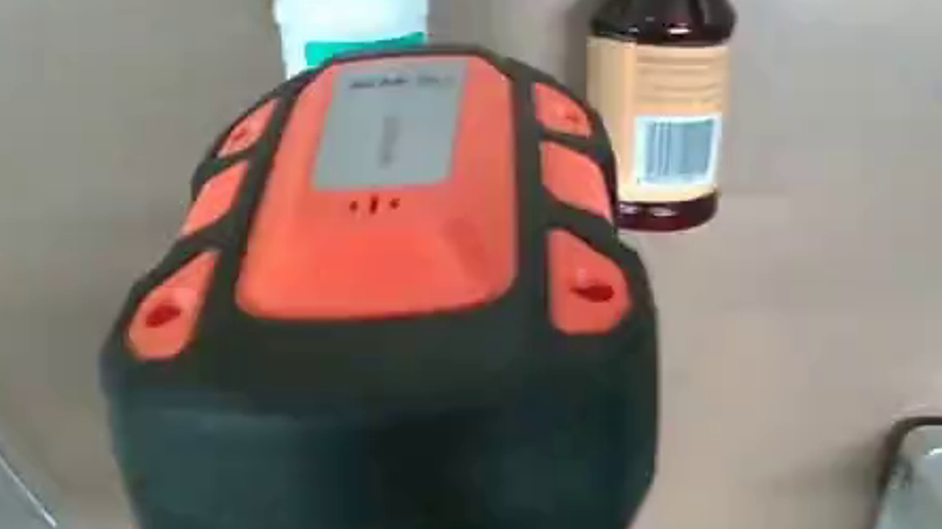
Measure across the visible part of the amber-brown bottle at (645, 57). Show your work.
Actual span ≈ 3.9 cm
Edge pixels: (589, 57), (727, 57)
Span in pixels = 727 - 589 = 138 px
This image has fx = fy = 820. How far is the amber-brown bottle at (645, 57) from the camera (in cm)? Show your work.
Distance from the camera = focal length * actual span / span in pixels = 820 * 3.9 / 138 = 23.2 cm
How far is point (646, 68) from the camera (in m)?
0.233
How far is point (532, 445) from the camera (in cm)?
7.3
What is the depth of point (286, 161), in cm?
10.6
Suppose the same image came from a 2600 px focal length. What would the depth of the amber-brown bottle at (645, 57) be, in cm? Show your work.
Distance from the camera = focal length * actual span / span in pixels = 2600 * 3.9 / 138 = 73.5 cm
